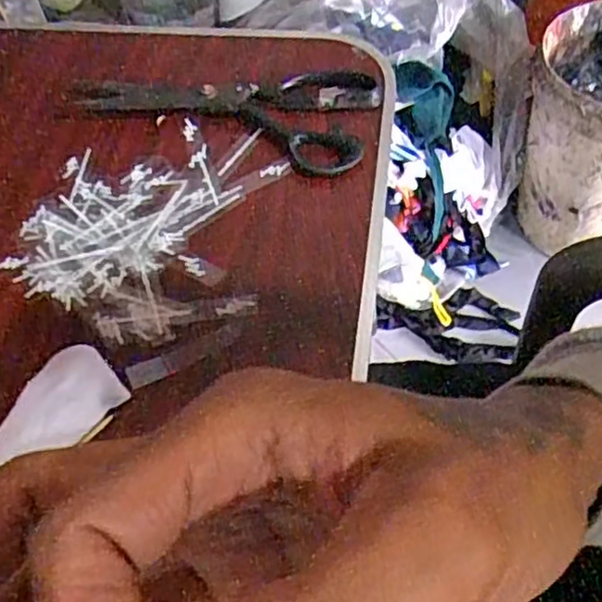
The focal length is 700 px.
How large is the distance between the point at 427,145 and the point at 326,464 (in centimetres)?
101.6

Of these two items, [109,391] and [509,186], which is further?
[509,186]

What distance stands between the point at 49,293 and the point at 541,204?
922mm

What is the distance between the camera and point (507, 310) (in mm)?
1205

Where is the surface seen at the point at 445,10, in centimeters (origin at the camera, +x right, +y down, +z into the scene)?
(21.3, -42.9, 99.8)

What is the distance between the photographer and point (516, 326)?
1.201m

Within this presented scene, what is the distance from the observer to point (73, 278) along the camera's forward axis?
469mm

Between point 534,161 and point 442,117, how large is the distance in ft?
0.557

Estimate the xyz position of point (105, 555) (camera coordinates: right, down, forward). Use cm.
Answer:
(-3.6, 4.8, 13.7)

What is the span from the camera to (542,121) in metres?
1.038

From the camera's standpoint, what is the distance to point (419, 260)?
3.843 feet

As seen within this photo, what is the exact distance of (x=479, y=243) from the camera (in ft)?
3.958

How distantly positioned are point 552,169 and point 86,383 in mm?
895

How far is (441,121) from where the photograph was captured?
109.6cm

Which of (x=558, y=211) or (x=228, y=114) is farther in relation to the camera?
(x=558, y=211)

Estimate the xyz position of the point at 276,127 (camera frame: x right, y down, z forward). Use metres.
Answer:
(-0.018, -0.131, 0.524)

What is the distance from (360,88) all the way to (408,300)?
2.266 ft

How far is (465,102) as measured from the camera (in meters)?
1.119

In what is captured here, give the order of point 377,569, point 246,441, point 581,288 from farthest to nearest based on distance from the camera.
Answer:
1. point 581,288
2. point 246,441
3. point 377,569

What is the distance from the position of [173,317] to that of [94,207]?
11.7 cm

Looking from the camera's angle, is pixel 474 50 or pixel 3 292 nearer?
pixel 3 292

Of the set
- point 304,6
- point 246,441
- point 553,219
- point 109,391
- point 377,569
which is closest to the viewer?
point 377,569

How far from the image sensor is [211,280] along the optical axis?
461mm
